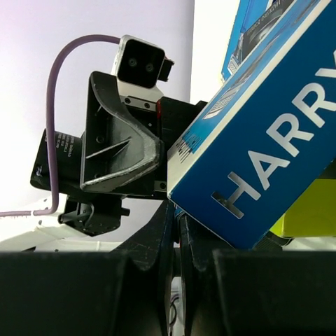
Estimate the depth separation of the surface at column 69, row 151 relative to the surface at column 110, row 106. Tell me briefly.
Approximately 8.7 centimeters.
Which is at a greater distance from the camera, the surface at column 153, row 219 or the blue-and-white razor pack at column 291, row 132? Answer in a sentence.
The surface at column 153, row 219 is further.
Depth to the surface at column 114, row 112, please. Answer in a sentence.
It's roughly 19.1 centimeters from the lens.
